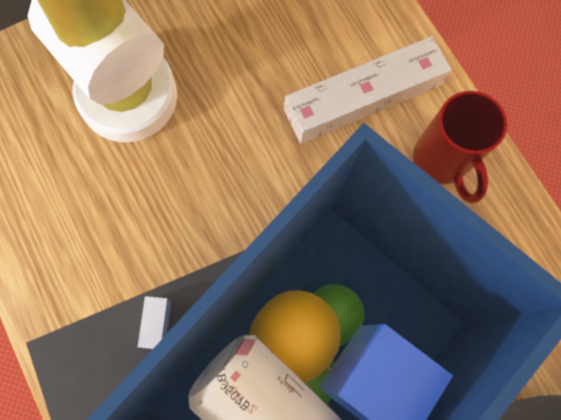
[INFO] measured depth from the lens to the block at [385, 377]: 43.8 cm
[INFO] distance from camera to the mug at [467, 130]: 65.0 cm
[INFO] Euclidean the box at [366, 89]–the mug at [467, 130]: 11.9 cm
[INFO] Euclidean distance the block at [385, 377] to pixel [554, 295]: 13.1 cm
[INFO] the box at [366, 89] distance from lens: 64.6 cm
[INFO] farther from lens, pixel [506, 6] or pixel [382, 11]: Pixel [506, 6]
